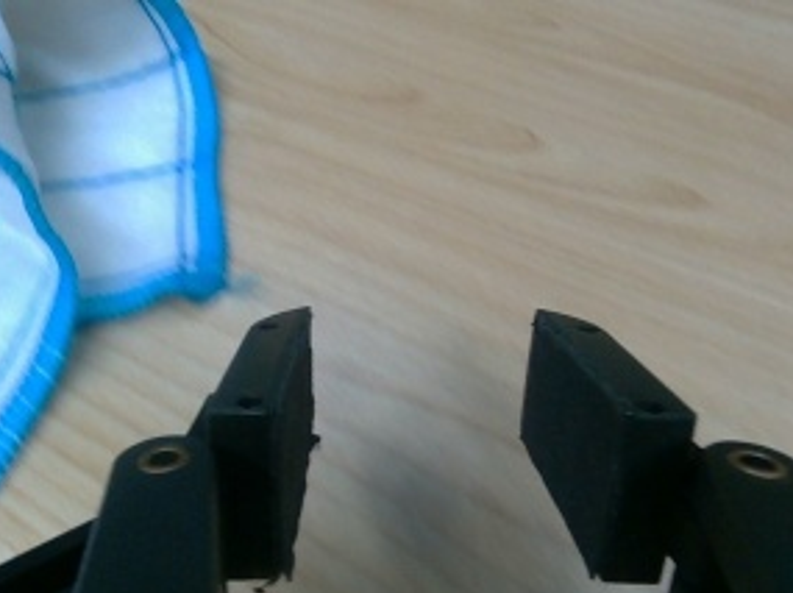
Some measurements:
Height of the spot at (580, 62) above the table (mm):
0
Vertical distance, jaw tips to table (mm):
28
